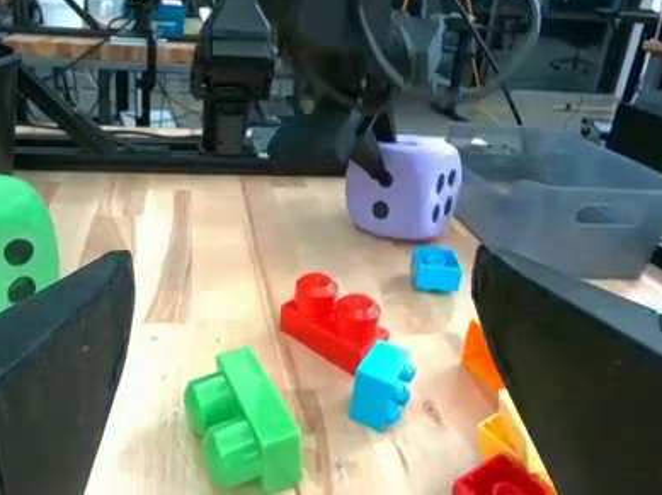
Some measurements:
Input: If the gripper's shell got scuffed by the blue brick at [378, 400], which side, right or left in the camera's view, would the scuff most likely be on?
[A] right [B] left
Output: A
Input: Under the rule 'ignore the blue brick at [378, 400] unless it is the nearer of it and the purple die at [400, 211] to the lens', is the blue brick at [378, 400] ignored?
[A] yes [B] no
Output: B
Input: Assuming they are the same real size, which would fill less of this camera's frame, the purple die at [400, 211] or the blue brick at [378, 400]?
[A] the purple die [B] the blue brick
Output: A
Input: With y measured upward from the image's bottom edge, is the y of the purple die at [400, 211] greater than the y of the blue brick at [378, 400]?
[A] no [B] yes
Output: B
